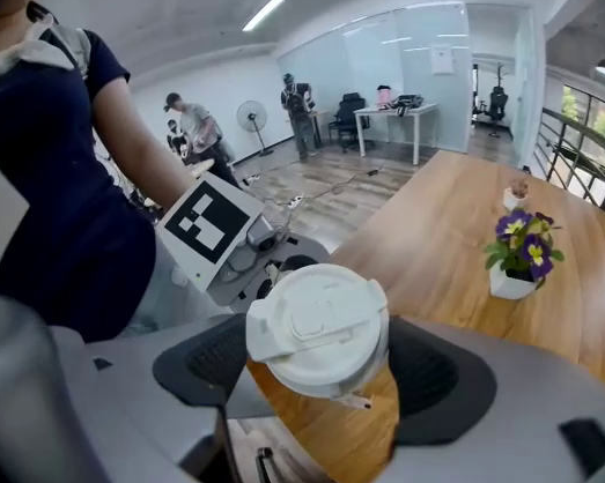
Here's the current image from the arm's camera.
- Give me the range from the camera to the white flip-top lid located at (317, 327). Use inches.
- Approximately 3.4 inches.
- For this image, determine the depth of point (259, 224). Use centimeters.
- 14.5 centimeters, roughly.
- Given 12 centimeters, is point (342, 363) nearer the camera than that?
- yes
